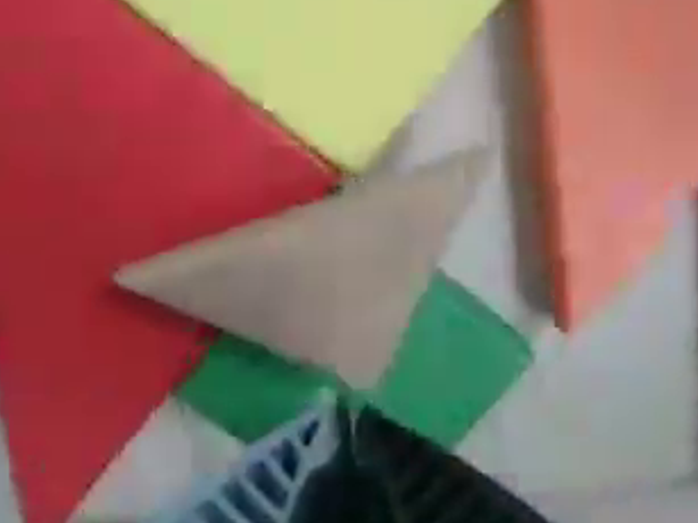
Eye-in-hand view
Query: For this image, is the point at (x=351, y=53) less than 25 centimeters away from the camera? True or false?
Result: true
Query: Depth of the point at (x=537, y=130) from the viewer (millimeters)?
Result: 137 millimeters
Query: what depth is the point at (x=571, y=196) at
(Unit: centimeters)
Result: 13.6 centimeters
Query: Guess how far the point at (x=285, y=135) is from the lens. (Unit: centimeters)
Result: 13.3 centimeters
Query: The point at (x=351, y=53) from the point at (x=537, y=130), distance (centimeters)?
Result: 2.7 centimeters
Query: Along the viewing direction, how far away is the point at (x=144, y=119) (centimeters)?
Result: 13.3 centimeters
